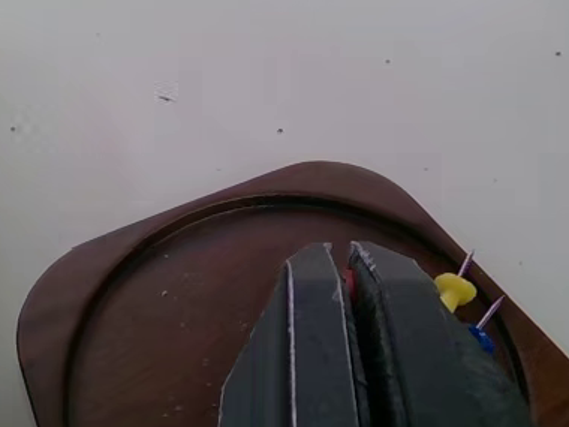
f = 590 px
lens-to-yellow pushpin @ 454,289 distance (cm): 11.8
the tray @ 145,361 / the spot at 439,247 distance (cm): 6.7
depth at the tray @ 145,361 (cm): 11.1
